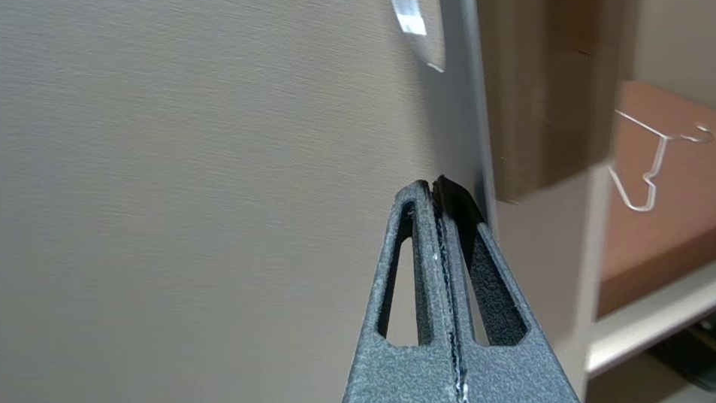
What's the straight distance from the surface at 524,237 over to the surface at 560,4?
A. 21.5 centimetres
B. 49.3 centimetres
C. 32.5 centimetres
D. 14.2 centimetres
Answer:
D
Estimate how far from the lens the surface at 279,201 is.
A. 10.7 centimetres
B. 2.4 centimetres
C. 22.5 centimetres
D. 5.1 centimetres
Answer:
C
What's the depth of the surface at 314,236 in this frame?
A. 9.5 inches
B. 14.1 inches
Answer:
A
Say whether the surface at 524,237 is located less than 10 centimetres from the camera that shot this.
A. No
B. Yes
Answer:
A
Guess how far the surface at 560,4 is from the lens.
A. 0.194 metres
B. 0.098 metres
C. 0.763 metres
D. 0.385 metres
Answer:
A
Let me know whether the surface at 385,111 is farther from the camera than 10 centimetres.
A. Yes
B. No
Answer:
A
